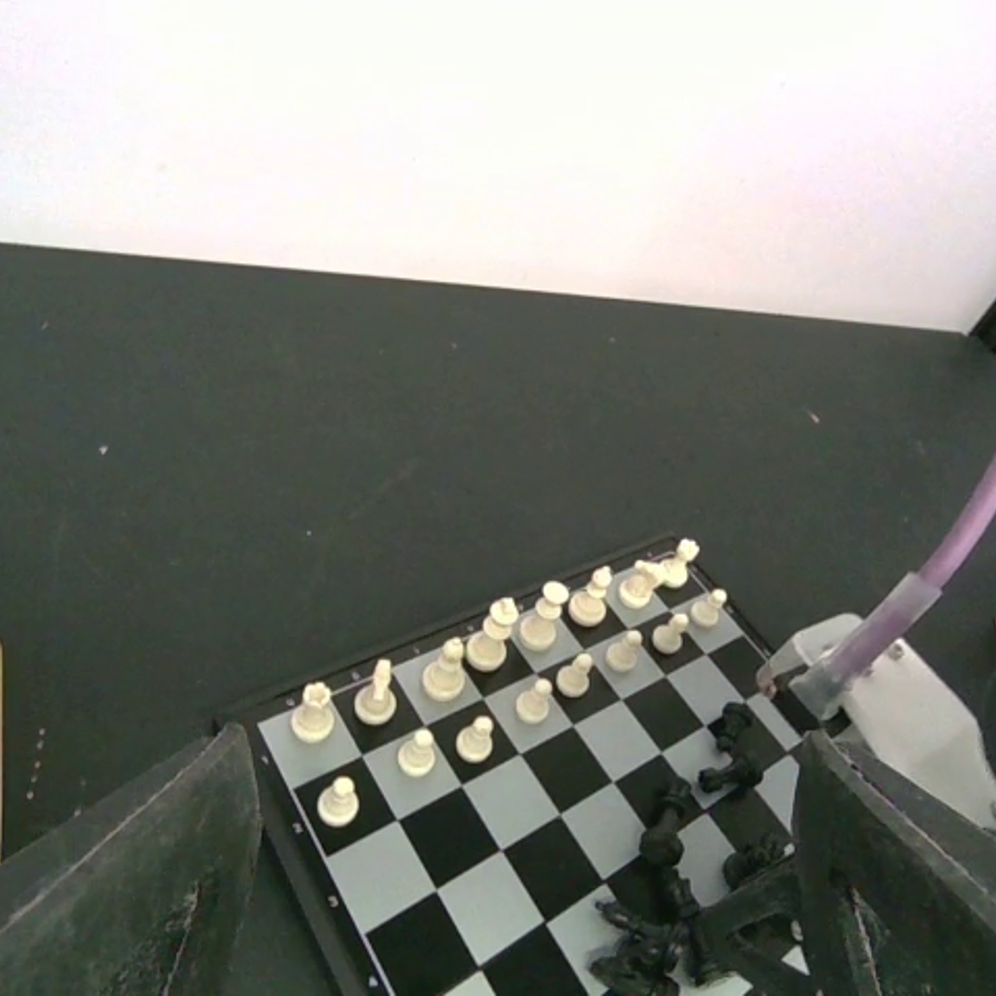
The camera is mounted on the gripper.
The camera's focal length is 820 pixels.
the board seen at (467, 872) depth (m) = 0.324
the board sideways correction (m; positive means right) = -0.025
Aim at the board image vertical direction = down
